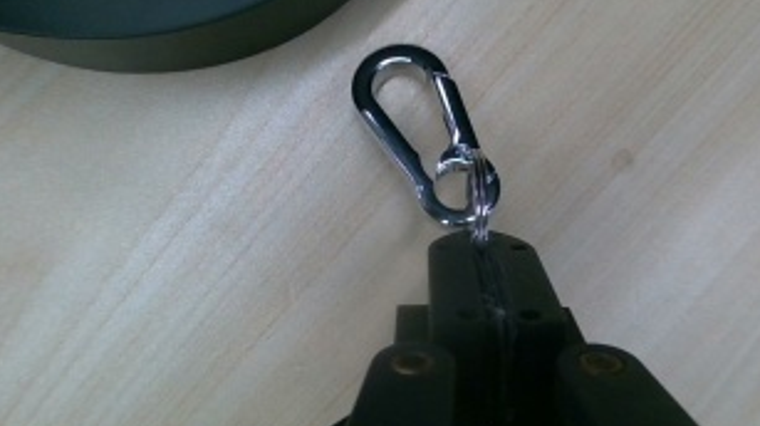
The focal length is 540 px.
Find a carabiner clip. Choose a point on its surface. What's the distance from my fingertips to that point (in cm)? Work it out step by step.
Where the fingertips would meet: at (471, 278), depth ~ 11.4 cm
Carabiner clip: at (402, 55), depth ~ 13.0 cm
Forward = object depth - fingertip depth = 13.0 - 11.4 = 1.6 cm
Right of the fingertips ~ -1.5 cm
Down from the fingertips ~ -5.3 cm
Straight-line distance = sqrt(forward**2 + right**2 + down**2) = sqrt(1.6**2 + (-1.5)**2 + (-5.3)**2) = 5.7 cm
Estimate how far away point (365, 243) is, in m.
0.136
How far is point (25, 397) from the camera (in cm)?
12.9
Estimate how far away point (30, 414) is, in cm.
12.9
